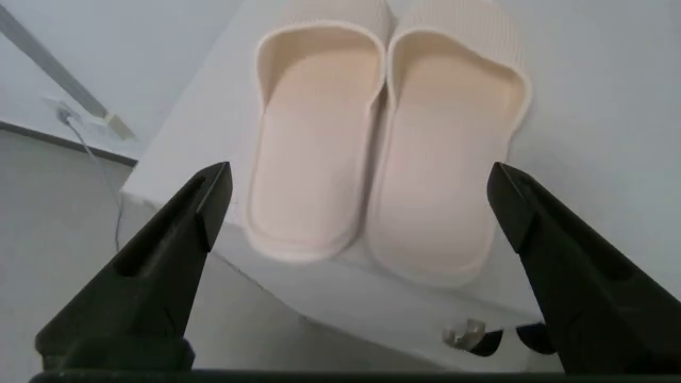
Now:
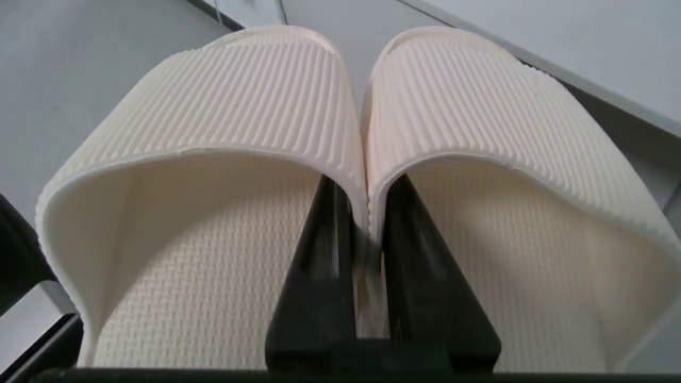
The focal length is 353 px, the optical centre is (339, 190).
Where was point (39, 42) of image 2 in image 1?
out of view
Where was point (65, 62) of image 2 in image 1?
out of view
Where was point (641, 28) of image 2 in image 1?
out of view
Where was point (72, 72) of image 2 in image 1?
out of view
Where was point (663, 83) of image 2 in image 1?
out of view
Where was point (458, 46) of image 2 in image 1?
out of view
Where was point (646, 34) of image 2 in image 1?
out of view
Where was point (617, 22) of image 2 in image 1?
out of view
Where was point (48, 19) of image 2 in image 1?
out of view
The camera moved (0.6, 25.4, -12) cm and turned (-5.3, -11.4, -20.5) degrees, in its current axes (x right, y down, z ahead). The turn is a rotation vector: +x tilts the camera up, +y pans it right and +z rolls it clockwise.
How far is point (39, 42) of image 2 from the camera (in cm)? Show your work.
Match in image 1: out of view, so can't triangulate
Depth by eye ≈ 164.6 cm
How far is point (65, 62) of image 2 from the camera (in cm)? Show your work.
Match in image 1: out of view, so can't triangulate
Depth by eye ≈ 158.8 cm
